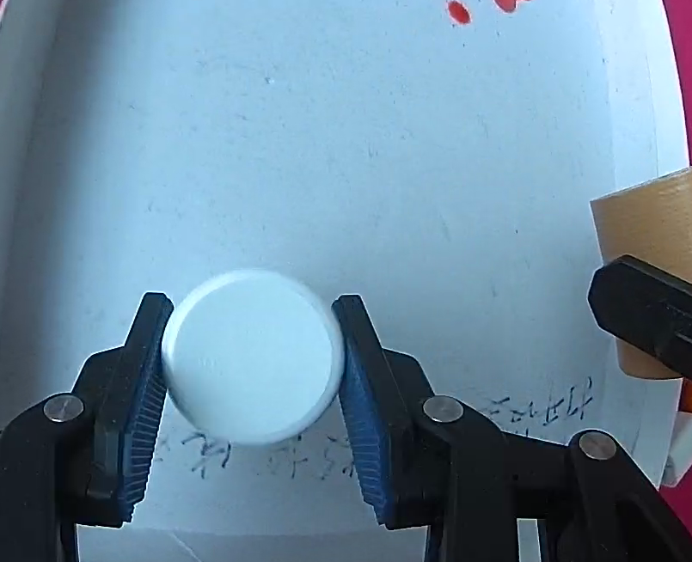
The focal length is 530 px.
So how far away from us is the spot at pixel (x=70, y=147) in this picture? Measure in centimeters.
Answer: 13.8
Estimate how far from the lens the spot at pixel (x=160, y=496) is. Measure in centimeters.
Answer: 15.1
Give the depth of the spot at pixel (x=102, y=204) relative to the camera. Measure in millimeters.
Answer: 143
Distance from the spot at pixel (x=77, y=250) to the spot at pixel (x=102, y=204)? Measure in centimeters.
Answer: 1.6
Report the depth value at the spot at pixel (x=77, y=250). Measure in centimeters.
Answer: 14.0
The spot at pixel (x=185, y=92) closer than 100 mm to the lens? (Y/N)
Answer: N
